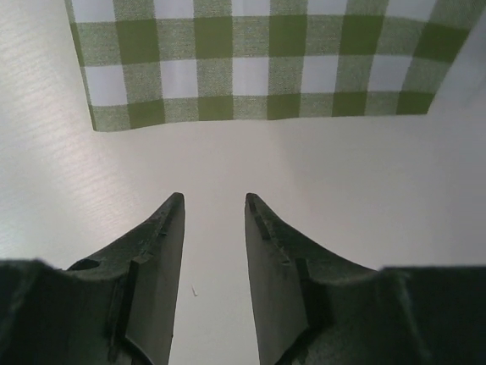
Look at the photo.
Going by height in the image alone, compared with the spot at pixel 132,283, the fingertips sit higher.
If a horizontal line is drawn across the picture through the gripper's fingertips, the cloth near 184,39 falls above it.
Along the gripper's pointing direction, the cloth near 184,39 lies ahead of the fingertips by 116 mm.
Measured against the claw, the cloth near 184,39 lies left.
